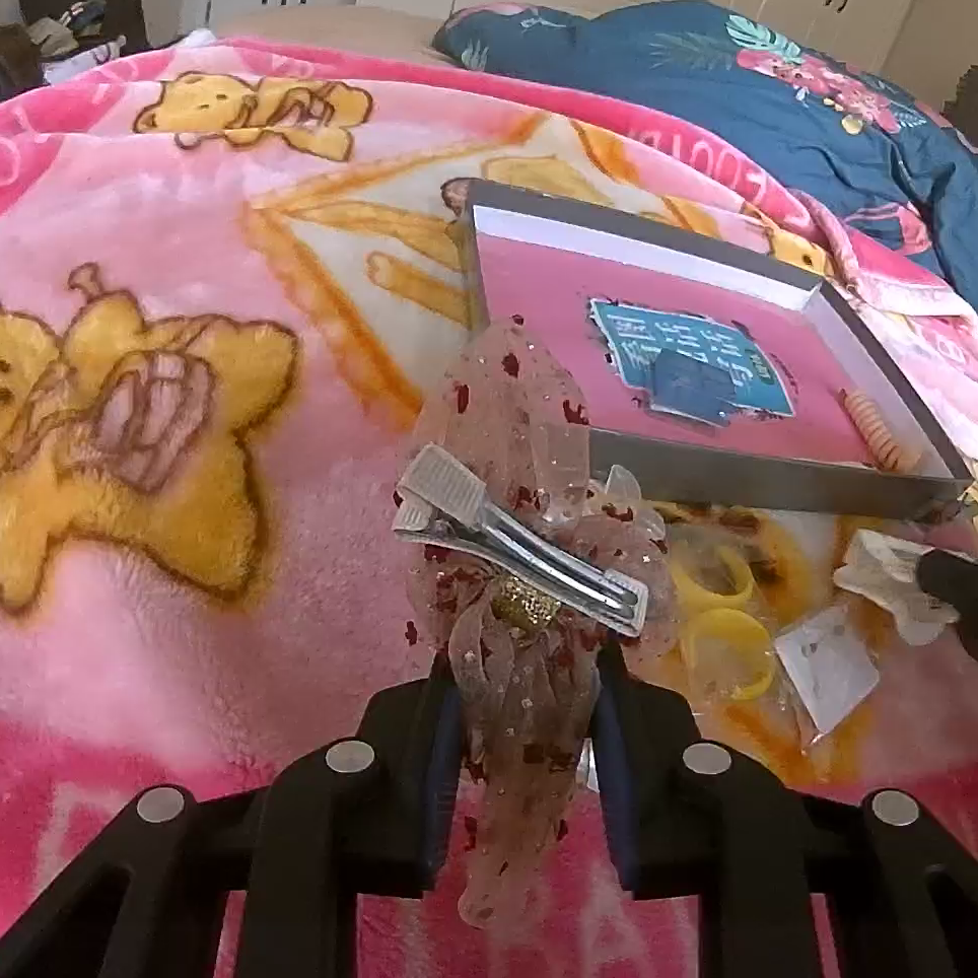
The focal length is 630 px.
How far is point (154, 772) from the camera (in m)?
0.133
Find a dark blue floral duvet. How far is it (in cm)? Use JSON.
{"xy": [811, 98], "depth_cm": 57.3}
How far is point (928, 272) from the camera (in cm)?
60.4
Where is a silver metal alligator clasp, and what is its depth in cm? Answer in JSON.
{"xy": [527, 545], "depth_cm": 9.7}
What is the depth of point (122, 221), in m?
0.290
